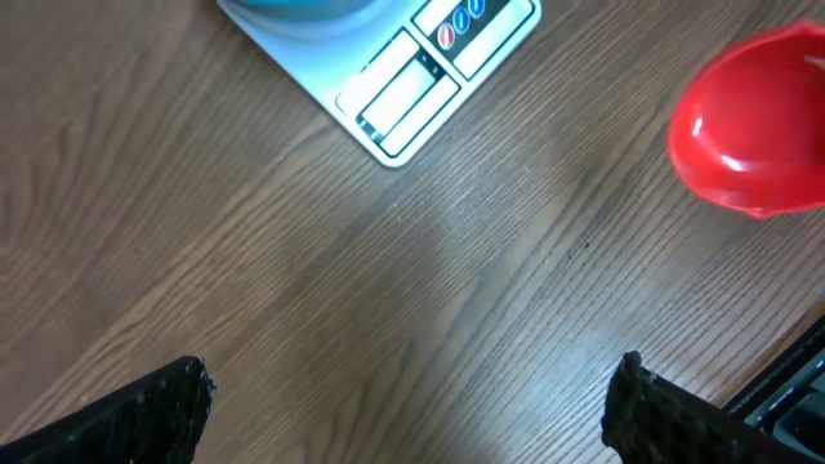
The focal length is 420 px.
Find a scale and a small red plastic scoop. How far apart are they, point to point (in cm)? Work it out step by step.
Scale: at (391, 58), depth: about 27.5 cm
Small red plastic scoop: at (745, 137), depth: about 15.1 cm
Offset across the image: about 15.7 cm
Depth offset = 27.5 - 15.1 = 12.4 cm
Distance = sqrt(offset across the image^2 + depth offset^2) = sqrt(15.7^2 + 12.4^2) = 20.0 cm
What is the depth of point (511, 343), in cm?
31.4
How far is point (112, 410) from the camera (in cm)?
6.7
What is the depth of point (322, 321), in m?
0.309
